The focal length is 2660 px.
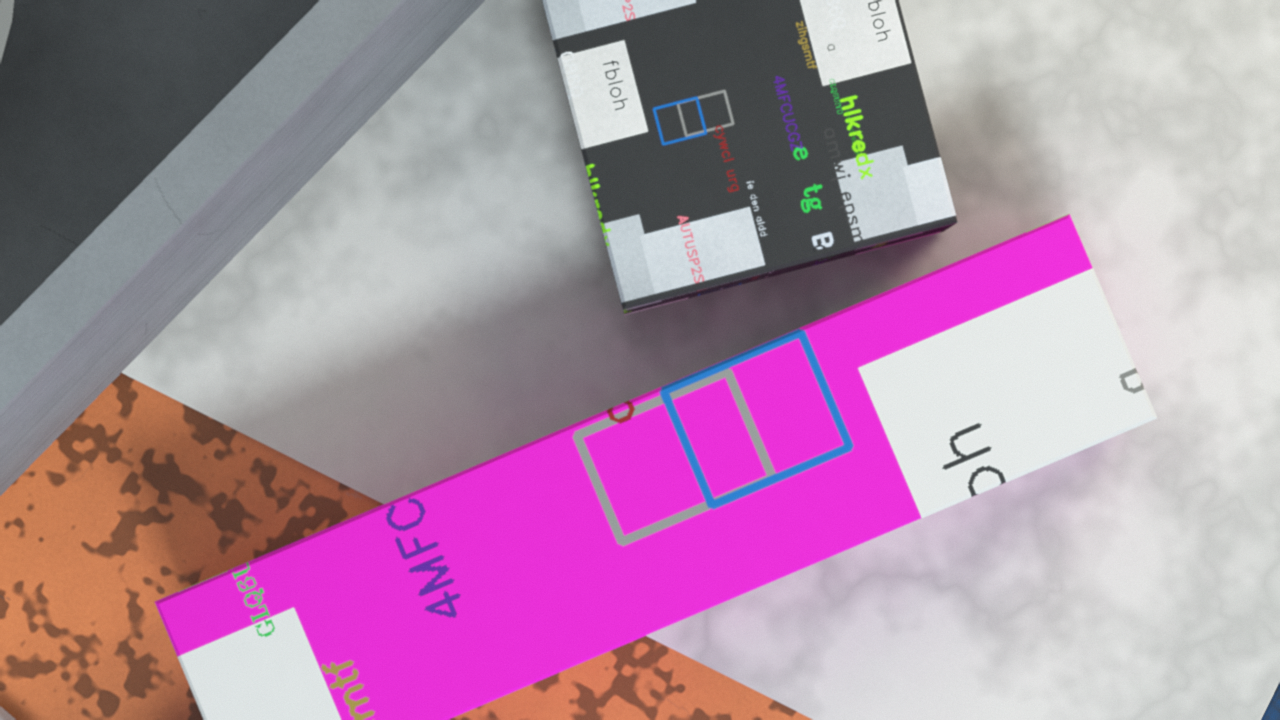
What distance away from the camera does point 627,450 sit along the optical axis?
55.2 cm

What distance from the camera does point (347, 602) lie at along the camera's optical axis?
21.71 inches

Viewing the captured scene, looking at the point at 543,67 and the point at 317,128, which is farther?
the point at 543,67

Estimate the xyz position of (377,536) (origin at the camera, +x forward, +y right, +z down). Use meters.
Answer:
(0.552, -0.054, 0.037)

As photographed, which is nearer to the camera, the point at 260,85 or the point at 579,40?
the point at 260,85

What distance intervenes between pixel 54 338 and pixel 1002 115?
21.4 centimetres

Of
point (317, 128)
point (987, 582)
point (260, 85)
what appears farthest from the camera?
point (987, 582)

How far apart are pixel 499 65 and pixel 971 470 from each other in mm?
139

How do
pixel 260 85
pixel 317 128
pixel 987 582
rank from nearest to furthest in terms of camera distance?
pixel 260 85
pixel 317 128
pixel 987 582

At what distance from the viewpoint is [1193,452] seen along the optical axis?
588mm

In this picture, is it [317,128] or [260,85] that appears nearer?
[260,85]

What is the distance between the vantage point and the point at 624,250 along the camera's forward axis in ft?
1.841

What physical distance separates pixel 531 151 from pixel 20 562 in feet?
0.476

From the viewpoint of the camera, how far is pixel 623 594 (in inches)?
21.71

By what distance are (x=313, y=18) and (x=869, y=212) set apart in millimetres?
126

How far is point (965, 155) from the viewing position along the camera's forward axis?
0.590 meters

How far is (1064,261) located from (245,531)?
0.188 meters

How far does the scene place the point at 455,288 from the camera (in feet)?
1.933

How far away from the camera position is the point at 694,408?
55.2 centimetres

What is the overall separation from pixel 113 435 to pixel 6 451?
0.040 meters

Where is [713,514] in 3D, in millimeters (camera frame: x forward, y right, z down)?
(552, 15, 32)

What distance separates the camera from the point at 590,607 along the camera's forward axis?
1.809 feet

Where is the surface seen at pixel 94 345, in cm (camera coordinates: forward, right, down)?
(53.9, -11.0, -0.3)
